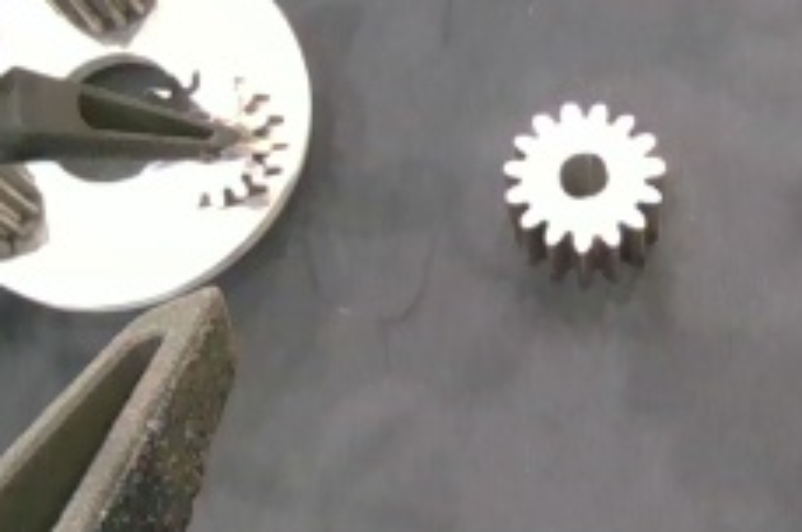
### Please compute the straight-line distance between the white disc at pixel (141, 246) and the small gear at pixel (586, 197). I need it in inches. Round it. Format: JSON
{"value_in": 6}

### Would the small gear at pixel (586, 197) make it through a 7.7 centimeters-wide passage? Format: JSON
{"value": true}

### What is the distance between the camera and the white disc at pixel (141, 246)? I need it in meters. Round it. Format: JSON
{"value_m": 0.38}

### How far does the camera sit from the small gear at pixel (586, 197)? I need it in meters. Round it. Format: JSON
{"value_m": 0.35}

